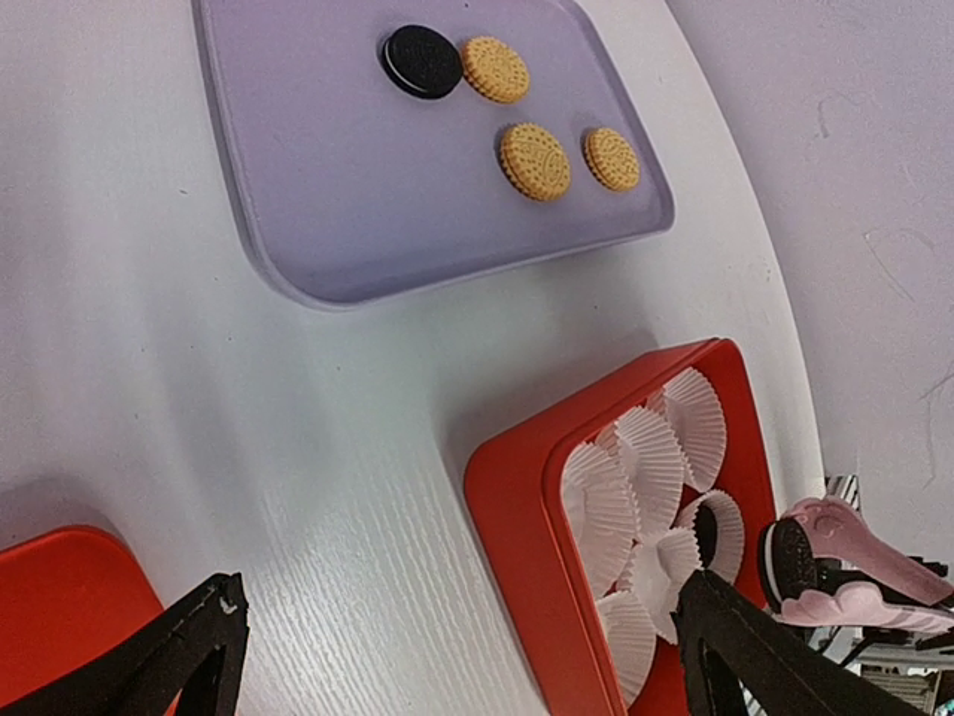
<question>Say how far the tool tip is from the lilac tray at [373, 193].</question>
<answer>approx. 183 mm</answer>
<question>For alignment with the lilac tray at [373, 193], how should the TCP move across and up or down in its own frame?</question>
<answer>41 mm left, 57 mm up</answer>
